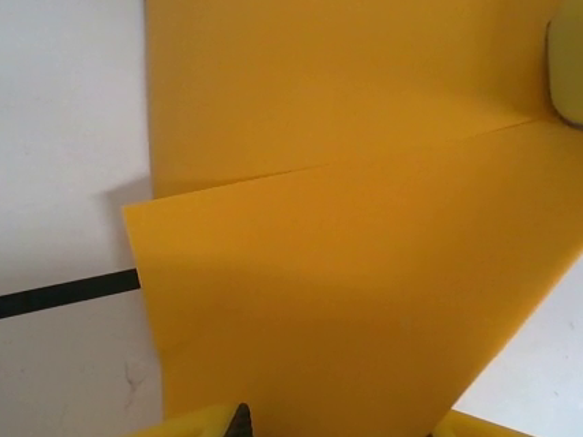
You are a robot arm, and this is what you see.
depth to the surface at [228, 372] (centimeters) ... 10.1
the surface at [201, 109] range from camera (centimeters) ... 11.4
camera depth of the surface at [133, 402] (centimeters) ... 10.2
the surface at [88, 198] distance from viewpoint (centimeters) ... 10.6
